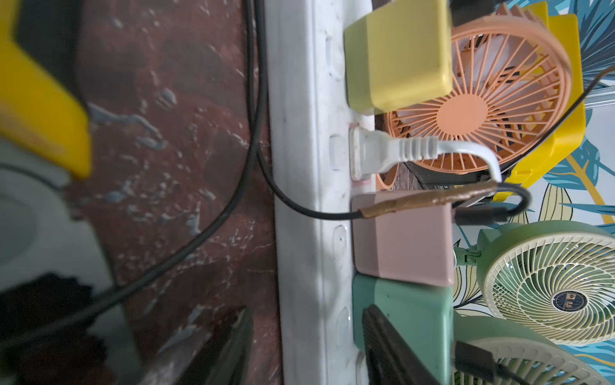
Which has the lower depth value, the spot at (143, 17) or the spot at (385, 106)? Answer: The spot at (143, 17).
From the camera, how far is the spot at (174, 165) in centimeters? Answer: 7.5cm.
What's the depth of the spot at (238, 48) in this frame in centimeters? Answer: 9.6cm.
